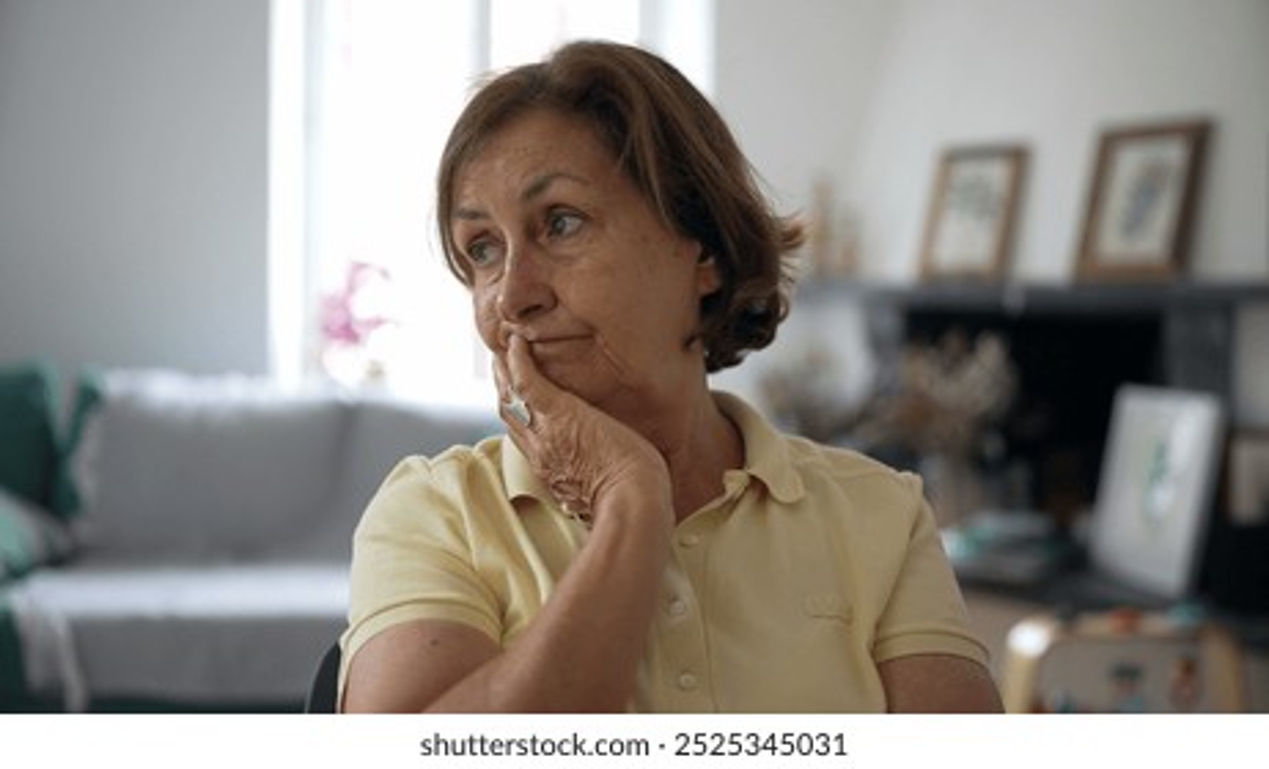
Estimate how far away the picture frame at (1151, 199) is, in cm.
199.5
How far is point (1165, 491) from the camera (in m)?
2.352
